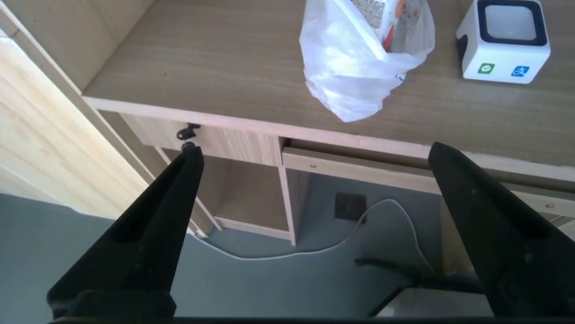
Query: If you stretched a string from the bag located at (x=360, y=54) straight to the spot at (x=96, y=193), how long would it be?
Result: 849 mm
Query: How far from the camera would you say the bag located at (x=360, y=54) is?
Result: 317 mm
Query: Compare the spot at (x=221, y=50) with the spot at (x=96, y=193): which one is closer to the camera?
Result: the spot at (x=221, y=50)
